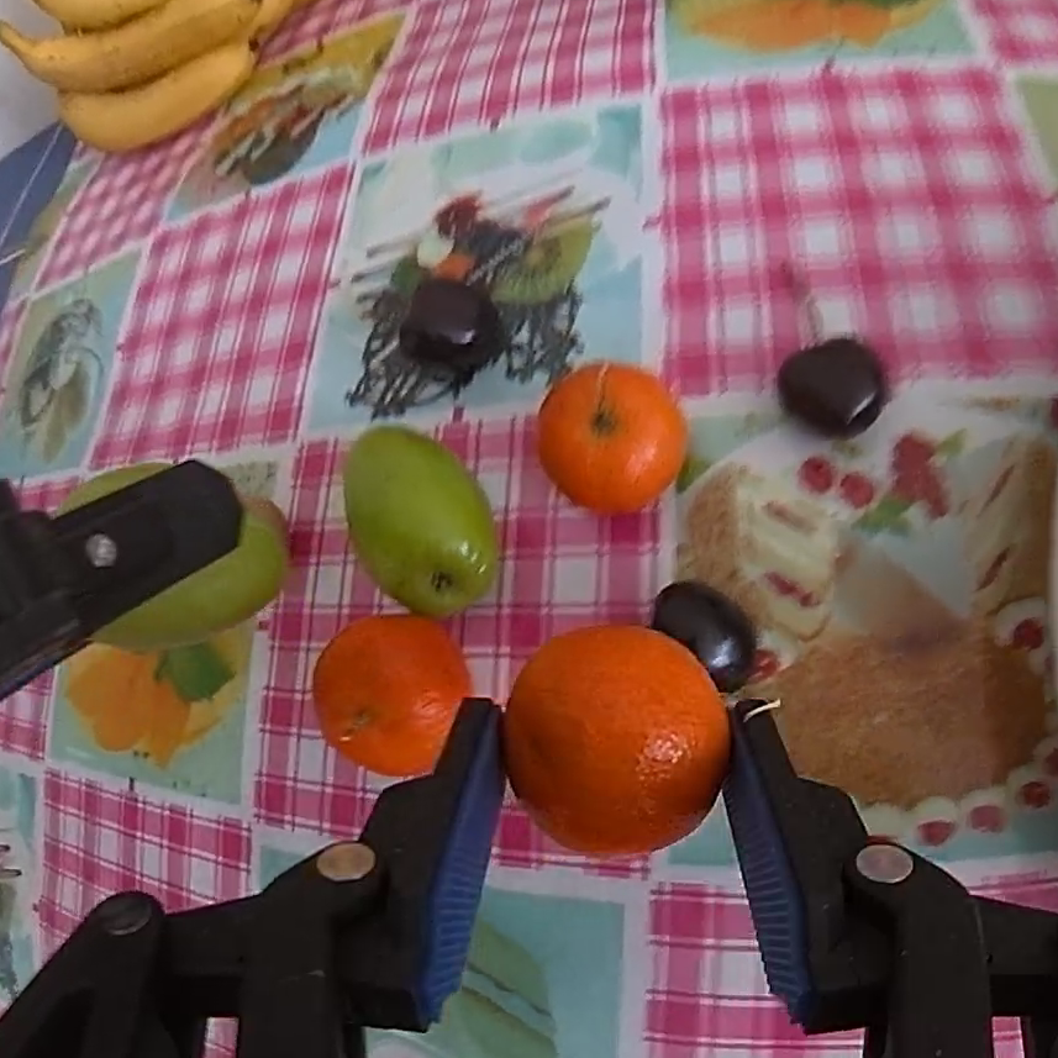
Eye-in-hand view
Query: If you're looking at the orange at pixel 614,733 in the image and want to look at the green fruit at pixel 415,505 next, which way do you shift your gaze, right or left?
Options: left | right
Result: left
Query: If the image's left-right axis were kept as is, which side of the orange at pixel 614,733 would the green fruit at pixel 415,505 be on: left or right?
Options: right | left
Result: left
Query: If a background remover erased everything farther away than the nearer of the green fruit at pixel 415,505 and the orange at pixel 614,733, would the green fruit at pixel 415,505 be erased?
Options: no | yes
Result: yes
